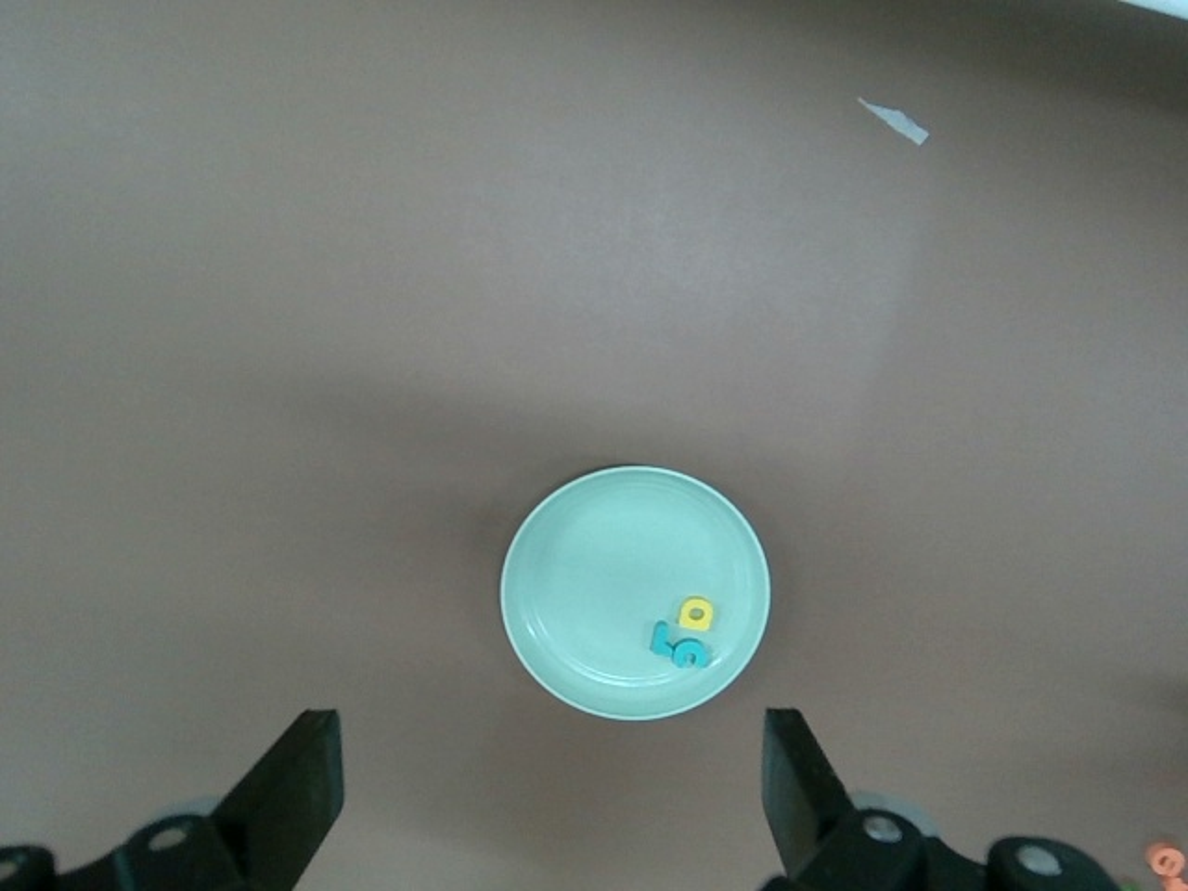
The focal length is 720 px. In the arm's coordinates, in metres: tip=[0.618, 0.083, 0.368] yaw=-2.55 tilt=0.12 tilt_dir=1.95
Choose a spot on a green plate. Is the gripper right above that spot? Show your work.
Green plate: pixel (567, 559)
Spot straight below the gripper: (598, 432)
Offset right in the picture ≈ -0.026 m
Offset up in the picture ≈ -0.096 m
Picture right, in the arm's axes = (cos(yaw), sin(yaw)) = (cos(-2.55), sin(-2.55)) = (-0.830, -0.558)
Picture up, in the arm's axes = (-sin(yaw), cos(yaw)) = (0.558, -0.830)
Move = offset right × picture right + offset up × picture up = -0.026 × (-0.830, -0.558) + (-0.096) × (0.558, -0.830) = (-0.032, 0.094) m
New position = tip + move = (0.618, 0.083) + (-0.032, 0.094) = (0.586, 0.177) m
Distance to move = √((-0.032)² + 0.094²) = 0.099 m
Lined up (within 0.02 m)? 0.099 ≥ 0.02, so no
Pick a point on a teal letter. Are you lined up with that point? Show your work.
Teal letter: pixel (682, 646)
Spot straight below the gripper: (598, 432)
Offset right in the picture ≈ 0.060 m
Offset up in the picture ≈ -0.165 m
Picture right, in the arm's axes = (cos(yaw), sin(yaw)) = (cos(-2.55), sin(-2.55)) = (-0.830, -0.558)
Picture up, in the arm's axes = (-sin(yaw), cos(yaw)) = (0.558, -0.830)
Move = offset right × picture right + offset up × picture up = 0.060 × (-0.830, -0.558) + (-0.165) × (0.558, -0.830) = (-0.142, 0.103) m
New position = tip + move = (0.618, 0.083) + (-0.142, 0.103) = (0.476, 0.186) m
Distance to move = √((-0.142)² + 0.103²) = 0.175 m
Lined up (within 0.02 m)? 0.175 ≥ 0.02, so no
